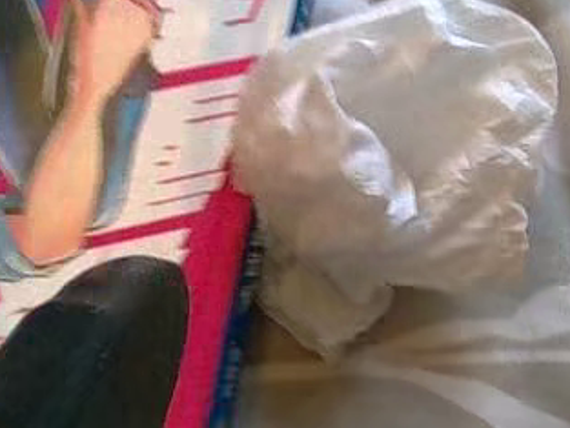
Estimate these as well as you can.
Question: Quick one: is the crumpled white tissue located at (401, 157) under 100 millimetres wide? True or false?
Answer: true

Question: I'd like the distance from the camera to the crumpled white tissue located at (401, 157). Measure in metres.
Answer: 0.125 metres

